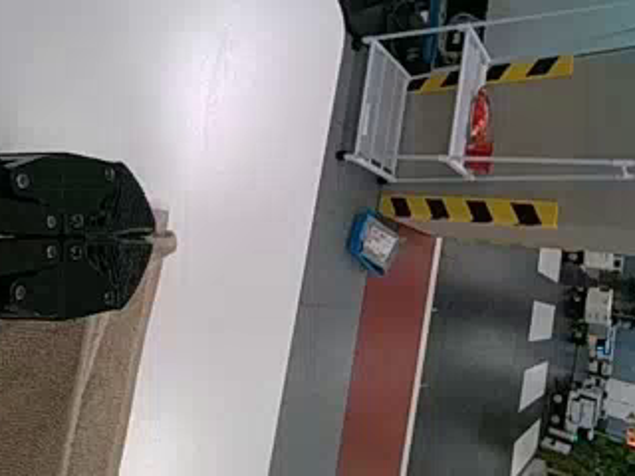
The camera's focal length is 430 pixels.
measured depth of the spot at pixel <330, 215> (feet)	6.3
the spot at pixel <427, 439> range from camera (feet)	10.5
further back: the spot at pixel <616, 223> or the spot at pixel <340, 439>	spot at pixel <340, 439>
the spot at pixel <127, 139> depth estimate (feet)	0.9
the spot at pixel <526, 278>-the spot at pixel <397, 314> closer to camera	spot at pixel <397, 314>
